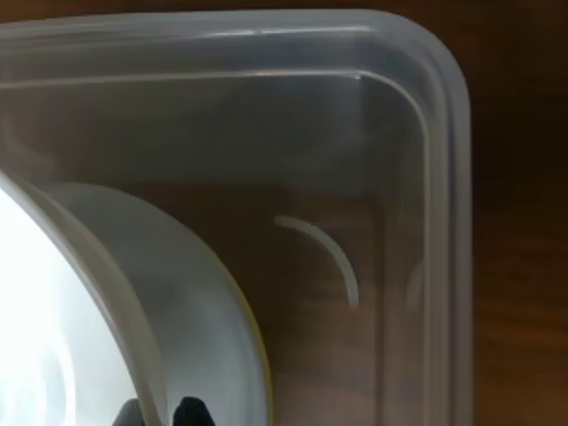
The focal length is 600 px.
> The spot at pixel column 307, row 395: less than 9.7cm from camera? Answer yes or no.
No
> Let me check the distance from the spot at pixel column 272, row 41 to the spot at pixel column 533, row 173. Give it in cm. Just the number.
9.5
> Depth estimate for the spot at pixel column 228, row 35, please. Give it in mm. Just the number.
221
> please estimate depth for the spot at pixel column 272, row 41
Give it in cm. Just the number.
21.8
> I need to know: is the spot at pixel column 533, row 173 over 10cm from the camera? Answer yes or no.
Yes
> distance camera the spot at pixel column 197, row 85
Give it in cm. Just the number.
22.0
